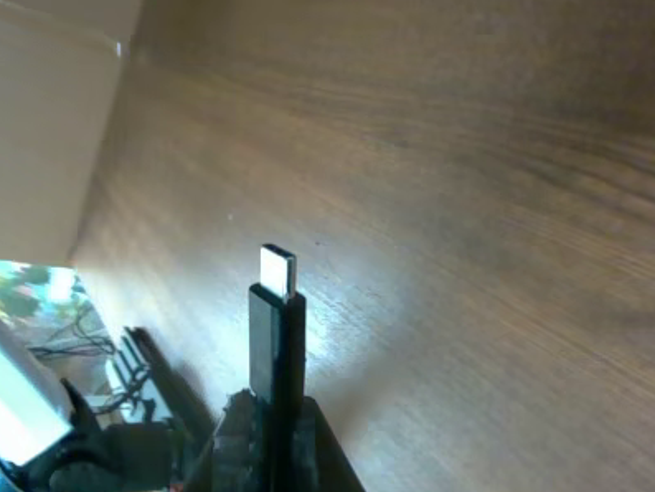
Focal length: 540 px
Prompt: From the spot at (212, 151), how far is the spot at (543, 441), in centimeters? Answer in JSON.
Response: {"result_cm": 44.1}

Prompt: Need the farther of the spot at (268, 293) and the spot at (637, 103) from the camera. Answer in JSON.
Response: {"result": "spot at (637, 103)"}

Prompt: I want to know how far the spot at (78, 359) is from the camera. I need it in centimeters. Answer in JSON.
Response: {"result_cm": 231.8}

